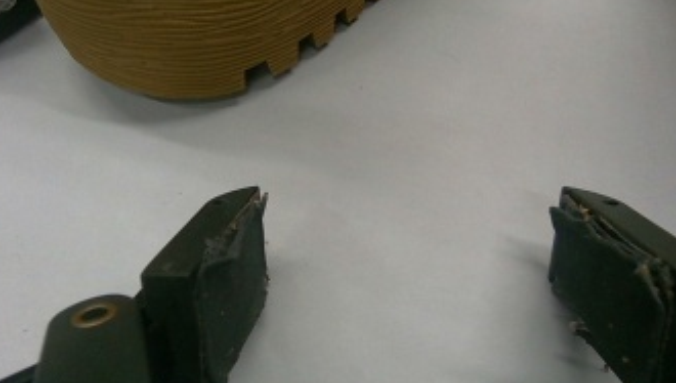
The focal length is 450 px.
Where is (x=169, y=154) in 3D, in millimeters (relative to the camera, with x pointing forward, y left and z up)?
(130, 48, 10)

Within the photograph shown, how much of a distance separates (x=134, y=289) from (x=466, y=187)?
8.6 cm

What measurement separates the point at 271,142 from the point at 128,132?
43 millimetres

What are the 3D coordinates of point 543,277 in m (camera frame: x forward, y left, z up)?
(0.102, -0.049, -0.020)

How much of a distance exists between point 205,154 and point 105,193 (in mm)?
28

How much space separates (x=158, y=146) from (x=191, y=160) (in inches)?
0.48

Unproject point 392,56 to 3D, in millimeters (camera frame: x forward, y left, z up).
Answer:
(148, -18, 45)

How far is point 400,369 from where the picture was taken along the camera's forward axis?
0.09m

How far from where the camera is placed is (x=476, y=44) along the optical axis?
150 millimetres

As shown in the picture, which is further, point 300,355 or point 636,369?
point 300,355

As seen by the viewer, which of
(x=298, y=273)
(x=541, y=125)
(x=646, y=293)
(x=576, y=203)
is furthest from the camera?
(x=541, y=125)

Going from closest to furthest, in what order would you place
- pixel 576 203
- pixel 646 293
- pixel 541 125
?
pixel 646 293 < pixel 576 203 < pixel 541 125

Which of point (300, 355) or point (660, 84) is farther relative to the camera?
point (660, 84)

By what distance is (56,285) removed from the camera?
0.359ft

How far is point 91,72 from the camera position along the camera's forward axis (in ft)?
0.46

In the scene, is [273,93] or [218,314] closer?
[218,314]

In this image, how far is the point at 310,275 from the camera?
0.349 feet

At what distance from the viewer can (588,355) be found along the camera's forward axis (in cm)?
9.1

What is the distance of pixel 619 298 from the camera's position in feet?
0.22

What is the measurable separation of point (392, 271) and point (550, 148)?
5.9cm

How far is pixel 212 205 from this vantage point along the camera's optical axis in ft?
0.28

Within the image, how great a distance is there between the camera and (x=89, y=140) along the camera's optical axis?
0.442ft

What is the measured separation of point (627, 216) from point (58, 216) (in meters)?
0.13
